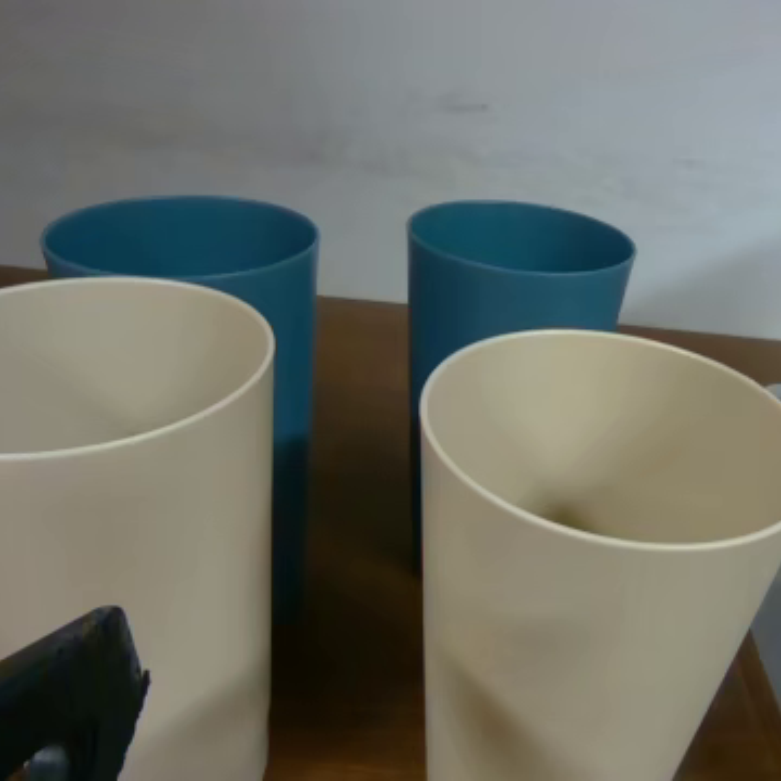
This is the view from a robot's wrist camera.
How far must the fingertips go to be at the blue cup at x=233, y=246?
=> 235 mm
